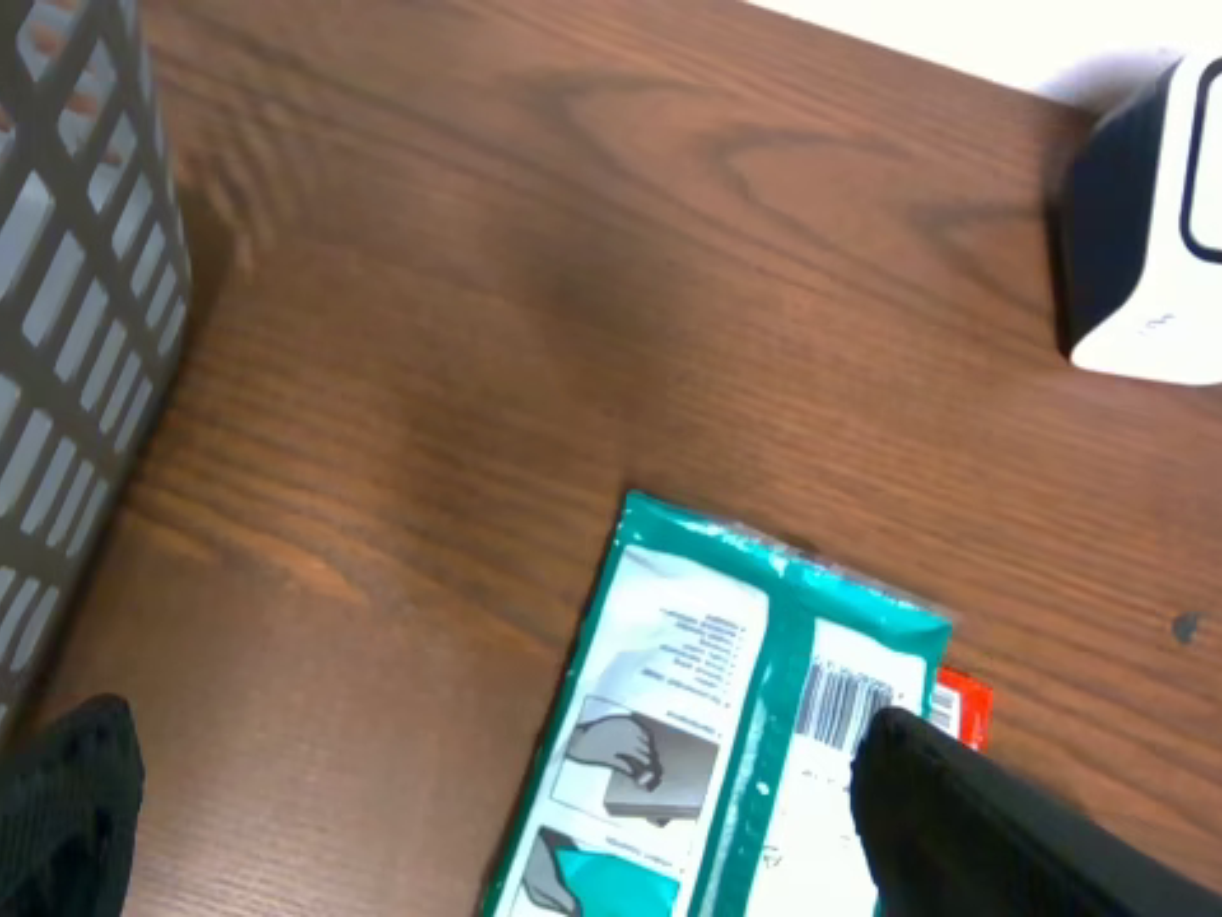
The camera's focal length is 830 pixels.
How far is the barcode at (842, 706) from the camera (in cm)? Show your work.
Physical size ≈ 2.8 cm
Opposite edges: (830, 744), (854, 674)
Size in pixels = √((854 - 830)² + (744 - 674)²) = 74 px
Distance = focal length · physical size / size in pixels = 830 · 2.8 / 74 = 31.4 cm
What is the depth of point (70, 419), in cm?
21.5
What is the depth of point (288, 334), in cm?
34.0
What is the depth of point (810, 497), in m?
0.349
